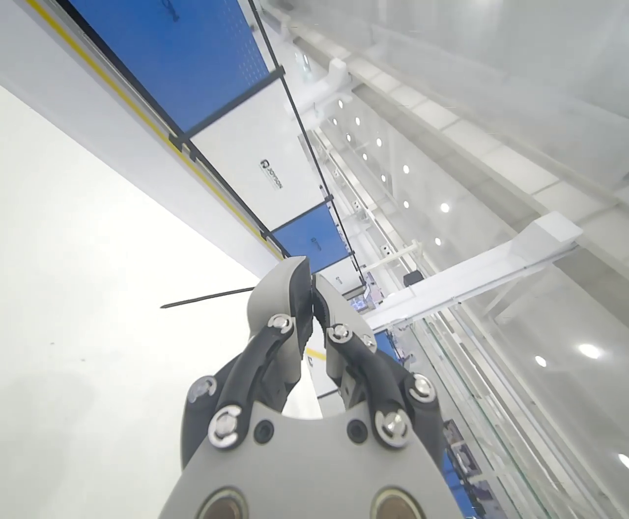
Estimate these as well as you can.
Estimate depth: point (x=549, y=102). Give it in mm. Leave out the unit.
2010
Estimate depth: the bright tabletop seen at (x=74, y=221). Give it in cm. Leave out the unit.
25.5
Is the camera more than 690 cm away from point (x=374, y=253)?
no
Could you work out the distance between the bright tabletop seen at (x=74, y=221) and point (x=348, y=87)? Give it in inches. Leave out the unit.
234.8
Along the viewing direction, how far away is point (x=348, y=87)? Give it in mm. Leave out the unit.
4691
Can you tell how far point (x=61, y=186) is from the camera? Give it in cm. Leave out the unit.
25.4
